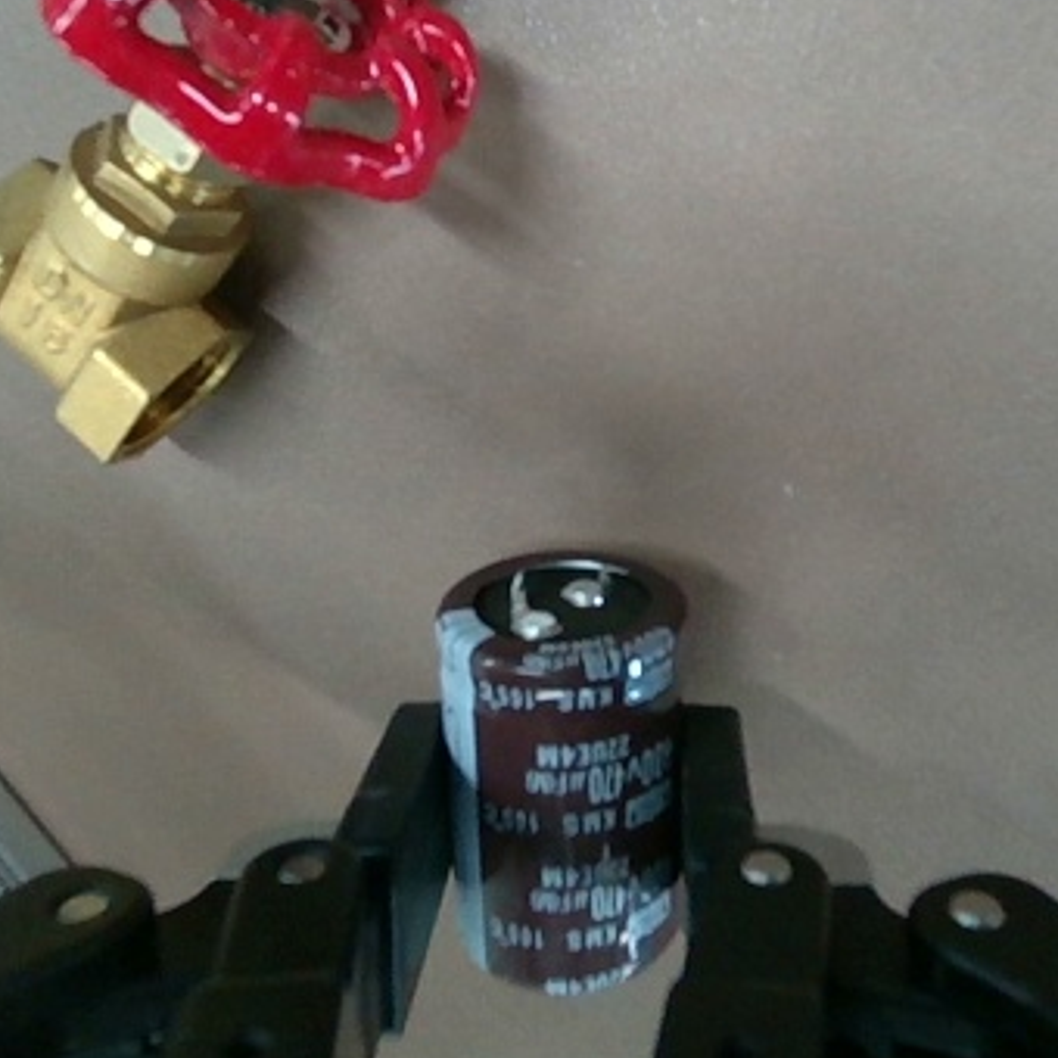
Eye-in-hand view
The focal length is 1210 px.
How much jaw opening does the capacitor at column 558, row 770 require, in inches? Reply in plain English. Edge to edge, the capacitor at column 558, row 770 spans 1.1 in.
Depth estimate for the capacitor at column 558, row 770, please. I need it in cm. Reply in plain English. In this image, the depth of the capacitor at column 558, row 770 is roughly 14.0 cm.
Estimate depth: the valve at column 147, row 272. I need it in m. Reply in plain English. Measured from the camera, the valve at column 147, row 272 is 0.145 m away.
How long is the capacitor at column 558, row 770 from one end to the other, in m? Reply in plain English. The true length of the capacitor at column 558, row 770, not its pixel size, is 0.054 m.
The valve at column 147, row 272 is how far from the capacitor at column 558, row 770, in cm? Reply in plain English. distance from the capacitor at column 558, row 770 to the valve at column 147, row 272 is roughly 7.7 cm
